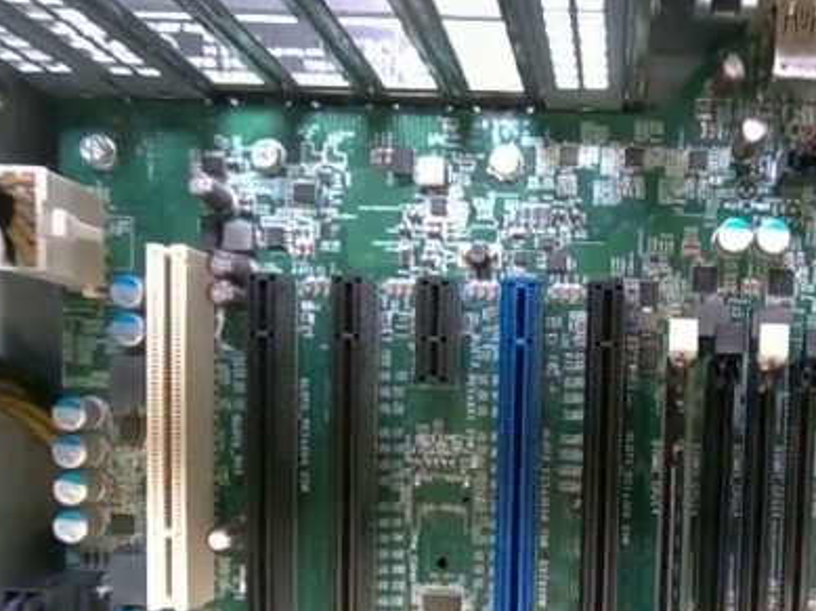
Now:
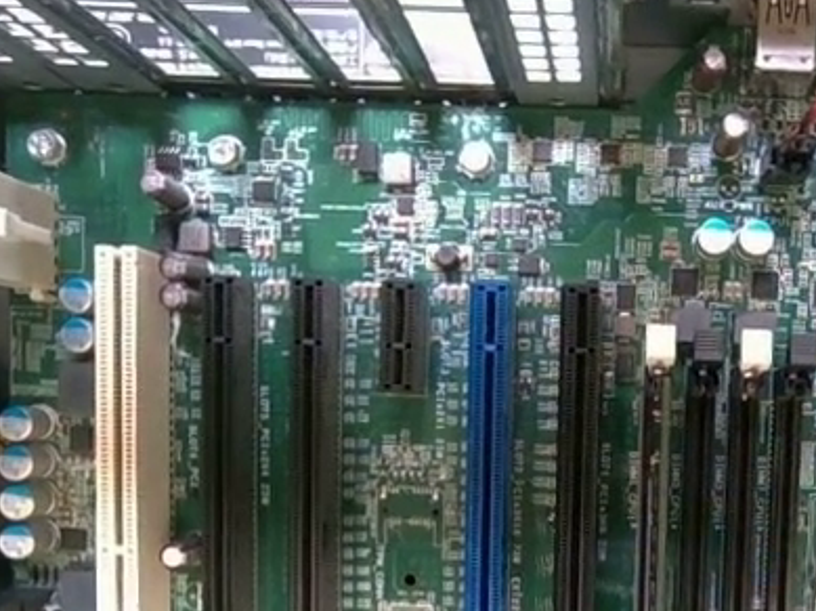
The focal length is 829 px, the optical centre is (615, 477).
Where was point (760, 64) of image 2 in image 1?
[777, 71]
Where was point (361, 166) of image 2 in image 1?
[396, 169]
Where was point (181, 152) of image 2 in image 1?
[225, 155]
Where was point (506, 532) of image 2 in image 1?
[534, 517]
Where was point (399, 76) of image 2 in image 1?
[434, 83]
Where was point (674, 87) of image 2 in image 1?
[694, 93]
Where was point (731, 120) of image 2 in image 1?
[749, 125]
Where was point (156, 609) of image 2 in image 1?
[201, 591]
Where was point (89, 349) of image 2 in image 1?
[139, 343]
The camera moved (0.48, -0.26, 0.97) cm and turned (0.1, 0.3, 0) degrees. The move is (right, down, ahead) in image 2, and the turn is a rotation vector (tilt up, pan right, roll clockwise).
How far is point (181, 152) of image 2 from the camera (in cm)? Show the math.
Same point in image 1: (225, 155)
Lens distortion: small
Without the rotation = (225, 155) rotated by (-0.1, -0.3, 0) degrees = (220, 156)
Disparity in x = 220 - 181 = 39 px
Pixels from centre = 220 - 615 = -395 px
Depth = (focal length * move right - pixels from centre * move ahead) / disparity = (829 * 0.48 - (-395) * 0.97) / 39 = (397.92 - (-383.15)) / 39 = 781.07 / 39 = 20.0 cm
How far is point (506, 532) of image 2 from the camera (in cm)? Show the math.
Same point in image 1: (534, 517)
Lens distortion: small
Without the rotation = (534, 517) rotated by (-0.1, -0.3, 0) degrees = (530, 518)
Disparity in x = 530 - 506 = 24 px
Pixels from centre = 530 - 615 = -85 px
Depth = (focal length * move right - pixels from centre * move ahead) / disparity = (829 * 0.48 - (-85) * 0.97) / 24 = (397.92 - (-82.45)) / 24 = 480.37 / 24 = 20.0 cm
